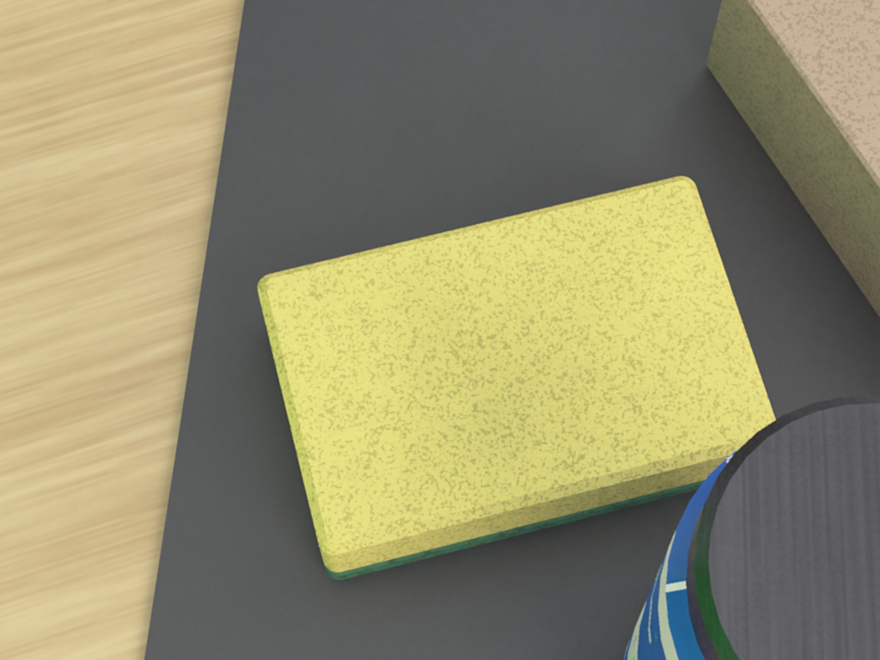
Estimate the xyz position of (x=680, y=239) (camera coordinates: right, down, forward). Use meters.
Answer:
(0.053, -0.020, 0.412)

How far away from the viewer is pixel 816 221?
438mm

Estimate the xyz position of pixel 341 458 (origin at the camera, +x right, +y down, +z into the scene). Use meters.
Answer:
(-0.021, 0.027, 0.394)

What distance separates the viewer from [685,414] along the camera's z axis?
0.397 m

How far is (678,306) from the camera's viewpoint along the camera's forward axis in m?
0.406

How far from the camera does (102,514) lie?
41.8 centimetres

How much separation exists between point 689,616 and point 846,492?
1.24 inches

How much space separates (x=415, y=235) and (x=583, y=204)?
0.150 feet

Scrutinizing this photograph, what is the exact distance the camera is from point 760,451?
291 mm

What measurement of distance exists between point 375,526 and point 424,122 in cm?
11.1

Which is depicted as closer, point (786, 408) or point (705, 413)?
point (705, 413)

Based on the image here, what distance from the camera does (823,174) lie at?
42.2 cm

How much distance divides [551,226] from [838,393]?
7.7 centimetres

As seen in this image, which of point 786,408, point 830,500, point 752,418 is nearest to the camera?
point 830,500

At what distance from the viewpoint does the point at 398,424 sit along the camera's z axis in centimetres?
39.7

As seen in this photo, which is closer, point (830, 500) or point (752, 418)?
point (830, 500)

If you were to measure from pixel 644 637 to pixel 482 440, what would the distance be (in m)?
0.071

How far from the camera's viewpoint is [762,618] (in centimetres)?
28.2

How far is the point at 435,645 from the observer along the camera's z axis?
405mm

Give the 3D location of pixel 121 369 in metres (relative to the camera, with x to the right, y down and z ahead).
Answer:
(-0.073, 0.009, 0.431)

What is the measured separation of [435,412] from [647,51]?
0.117 m

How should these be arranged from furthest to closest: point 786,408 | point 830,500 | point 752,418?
point 786,408 > point 752,418 > point 830,500
